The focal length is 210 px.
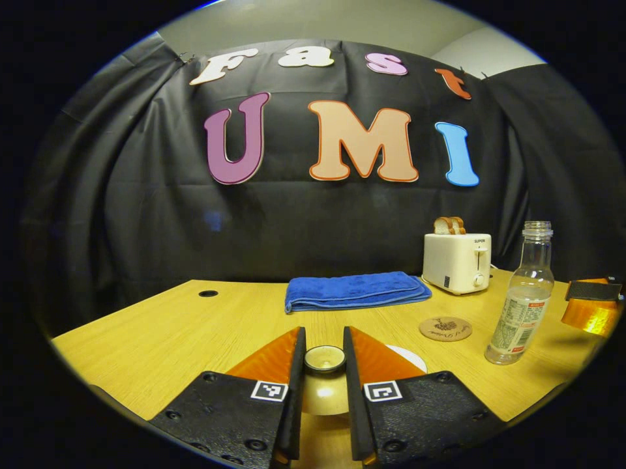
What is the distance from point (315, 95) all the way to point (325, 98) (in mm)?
37

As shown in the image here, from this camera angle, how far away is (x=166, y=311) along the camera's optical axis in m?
0.34

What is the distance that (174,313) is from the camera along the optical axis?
0.34 metres

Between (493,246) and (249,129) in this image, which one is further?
(493,246)

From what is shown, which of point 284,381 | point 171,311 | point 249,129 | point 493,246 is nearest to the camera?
point 284,381

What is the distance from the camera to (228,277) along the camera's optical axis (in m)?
0.63

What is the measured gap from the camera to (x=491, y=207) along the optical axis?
1.827ft

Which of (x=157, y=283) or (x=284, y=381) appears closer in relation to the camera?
(x=284, y=381)

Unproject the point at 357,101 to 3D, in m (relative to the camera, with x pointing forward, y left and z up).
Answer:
(0.578, -0.147, 0.530)

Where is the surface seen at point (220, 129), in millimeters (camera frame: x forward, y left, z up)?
(559, 308, 389)

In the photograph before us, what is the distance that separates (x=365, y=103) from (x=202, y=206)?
67.5 centimetres

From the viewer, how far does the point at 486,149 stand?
545mm

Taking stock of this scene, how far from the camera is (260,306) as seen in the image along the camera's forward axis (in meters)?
0.43

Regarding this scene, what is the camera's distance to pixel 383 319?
0.34 m

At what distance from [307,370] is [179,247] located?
2.192ft

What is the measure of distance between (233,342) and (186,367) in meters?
0.10

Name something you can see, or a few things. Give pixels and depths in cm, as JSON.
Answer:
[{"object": "teacup lid", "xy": [325, 359], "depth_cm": 9.9}]

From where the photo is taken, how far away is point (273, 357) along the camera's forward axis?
0.309ft
